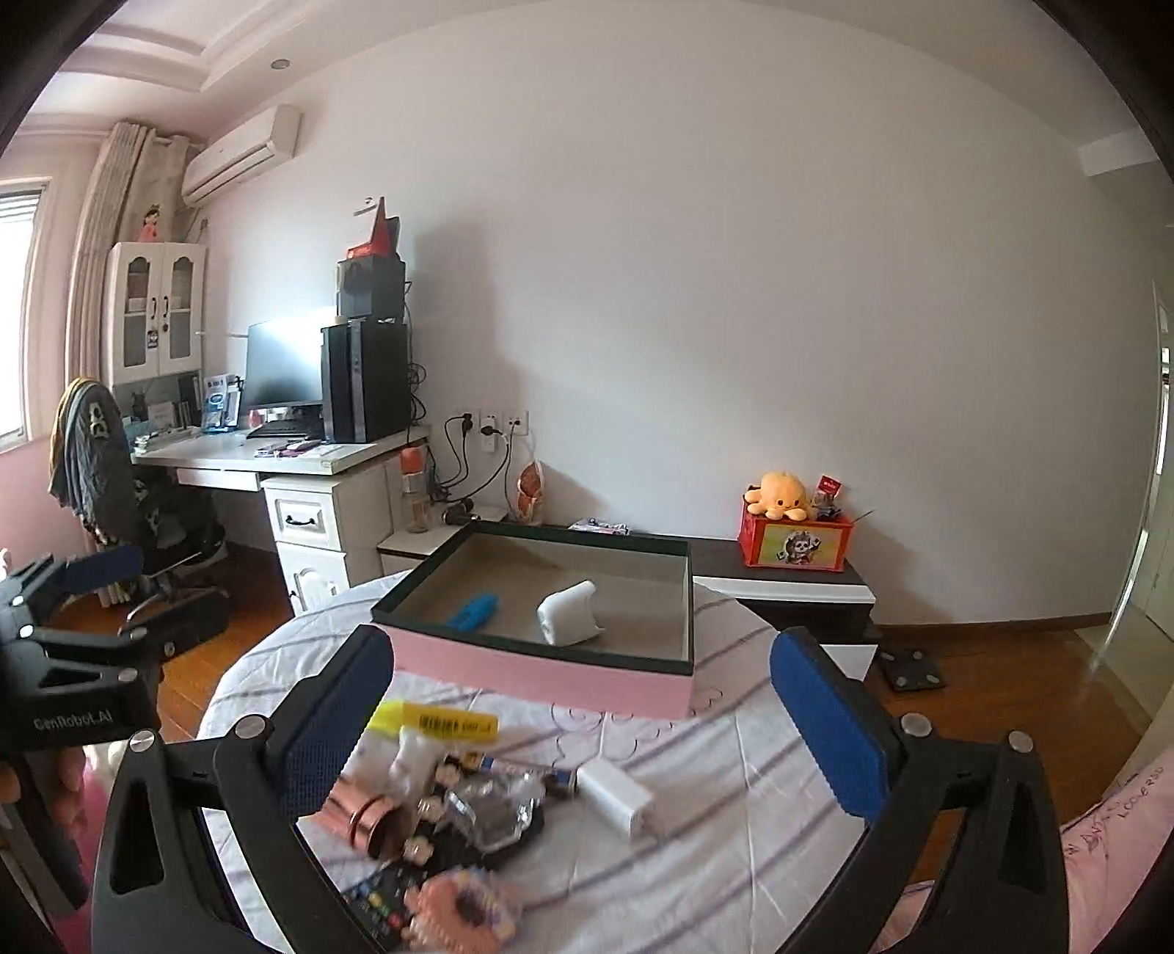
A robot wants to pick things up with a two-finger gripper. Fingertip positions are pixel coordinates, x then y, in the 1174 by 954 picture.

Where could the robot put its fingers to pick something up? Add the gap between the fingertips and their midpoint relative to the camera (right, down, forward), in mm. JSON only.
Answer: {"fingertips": [[588, 841], [645, 782]], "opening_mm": 60, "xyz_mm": [25, 192, 234]}

